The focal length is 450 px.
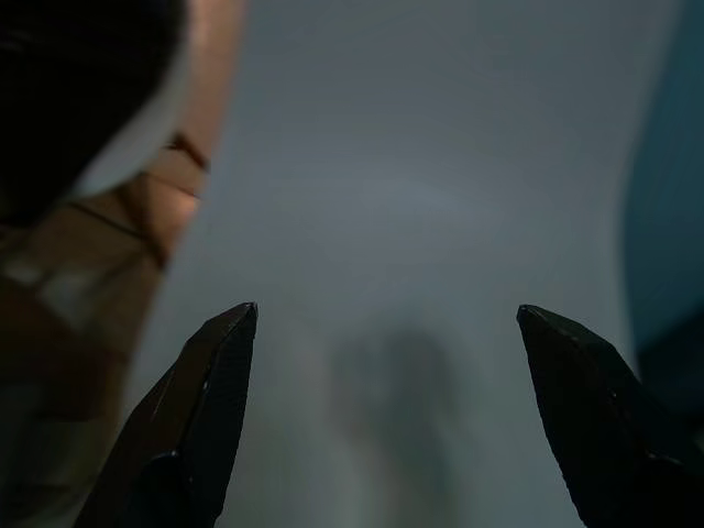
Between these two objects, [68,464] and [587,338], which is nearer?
[587,338]

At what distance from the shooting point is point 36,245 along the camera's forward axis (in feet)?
2.576

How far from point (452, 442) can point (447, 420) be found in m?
0.017

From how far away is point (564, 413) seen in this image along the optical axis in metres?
0.089

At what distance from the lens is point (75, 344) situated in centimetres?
81.2

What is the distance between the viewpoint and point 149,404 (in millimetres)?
74

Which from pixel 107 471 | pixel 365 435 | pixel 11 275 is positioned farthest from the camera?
pixel 11 275

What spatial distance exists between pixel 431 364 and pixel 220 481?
0.323m

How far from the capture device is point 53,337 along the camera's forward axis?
802 mm

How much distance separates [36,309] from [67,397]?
0.560ft

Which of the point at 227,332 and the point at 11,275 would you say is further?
the point at 11,275

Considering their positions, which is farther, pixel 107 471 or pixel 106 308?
pixel 106 308

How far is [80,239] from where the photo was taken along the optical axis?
0.816m

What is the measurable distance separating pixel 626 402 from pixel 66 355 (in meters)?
0.939

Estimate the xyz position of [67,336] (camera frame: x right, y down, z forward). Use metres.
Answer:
(-0.521, 0.142, 0.811)

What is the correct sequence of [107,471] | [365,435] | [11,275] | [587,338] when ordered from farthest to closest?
1. [11,275]
2. [365,435]
3. [587,338]
4. [107,471]

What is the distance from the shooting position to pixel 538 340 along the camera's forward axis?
103 mm

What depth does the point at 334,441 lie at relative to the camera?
1.174 ft

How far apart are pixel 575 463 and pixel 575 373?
0.017 metres

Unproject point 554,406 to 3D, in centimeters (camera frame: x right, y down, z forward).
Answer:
(4.3, 3.1, 9.3)

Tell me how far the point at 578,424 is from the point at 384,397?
0.304m

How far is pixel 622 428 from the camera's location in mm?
70

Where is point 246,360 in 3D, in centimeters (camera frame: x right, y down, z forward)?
(-2.4, 2.3, 10.1)
